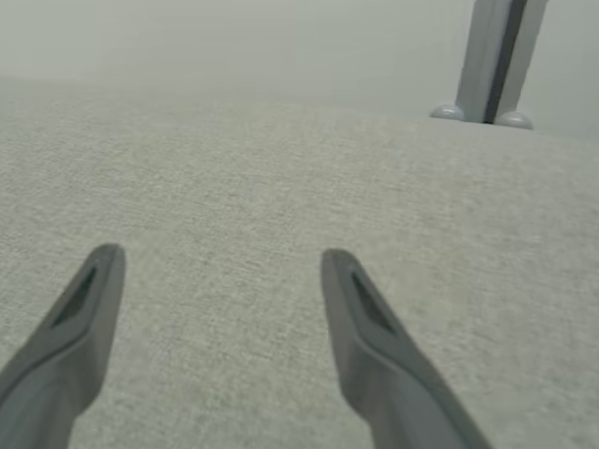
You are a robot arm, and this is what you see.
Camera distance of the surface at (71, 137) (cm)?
31.4cm, roughly.
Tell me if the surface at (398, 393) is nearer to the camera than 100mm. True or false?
true
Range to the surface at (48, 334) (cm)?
Roughly 7.7cm from the viewpoint.
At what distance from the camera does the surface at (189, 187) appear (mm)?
About 259mm from the camera.
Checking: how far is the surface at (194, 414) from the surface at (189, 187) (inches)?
Somewhere around 5.2in.
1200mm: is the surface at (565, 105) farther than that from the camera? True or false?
false
